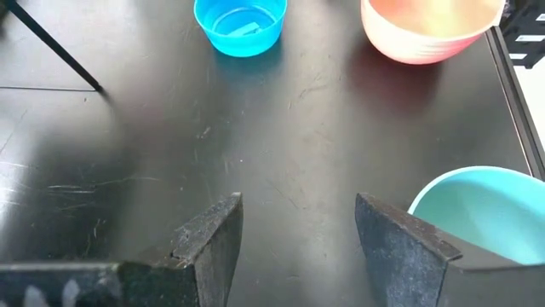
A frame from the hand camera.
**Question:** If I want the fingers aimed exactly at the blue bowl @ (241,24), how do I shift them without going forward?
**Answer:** Translate 2.3 inches left and 3.9 inches up.

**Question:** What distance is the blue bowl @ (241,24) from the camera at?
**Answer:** 15.4 inches.

